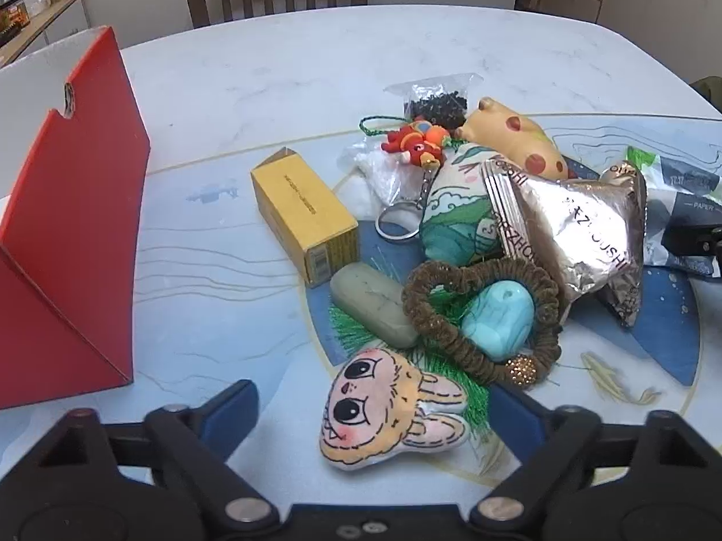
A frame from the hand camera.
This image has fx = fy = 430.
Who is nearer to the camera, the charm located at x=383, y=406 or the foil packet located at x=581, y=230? The charm
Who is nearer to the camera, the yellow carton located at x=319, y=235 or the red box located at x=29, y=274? The red box
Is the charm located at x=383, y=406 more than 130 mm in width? No
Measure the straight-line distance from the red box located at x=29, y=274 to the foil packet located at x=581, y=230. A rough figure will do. 227 mm
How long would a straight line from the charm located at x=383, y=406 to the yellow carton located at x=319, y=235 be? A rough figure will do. 86 mm
